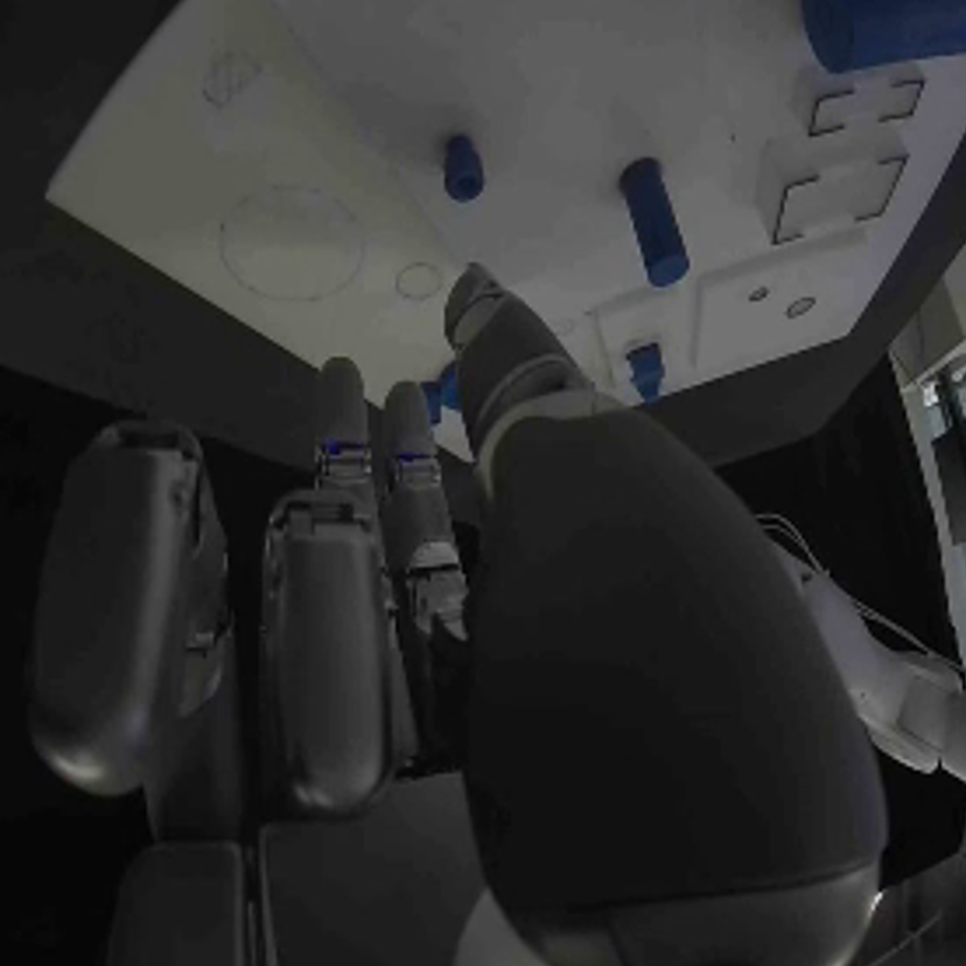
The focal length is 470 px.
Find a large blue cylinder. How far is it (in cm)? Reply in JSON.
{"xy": [642, 187], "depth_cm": 15.7}
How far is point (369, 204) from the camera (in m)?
0.171
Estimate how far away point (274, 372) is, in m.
0.268
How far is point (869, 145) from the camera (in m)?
0.146
